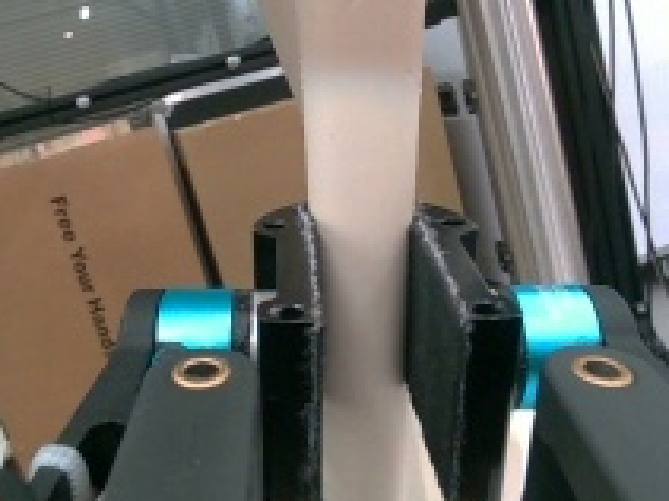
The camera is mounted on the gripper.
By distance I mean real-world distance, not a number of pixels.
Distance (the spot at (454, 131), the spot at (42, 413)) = 1.5 metres.
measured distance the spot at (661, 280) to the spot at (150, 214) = 1.6 metres.
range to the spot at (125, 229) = 1.8 metres.
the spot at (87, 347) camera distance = 1.8 metres.
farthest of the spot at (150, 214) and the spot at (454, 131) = The spot at (454, 131).
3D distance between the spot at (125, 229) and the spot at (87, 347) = 0.3 metres.
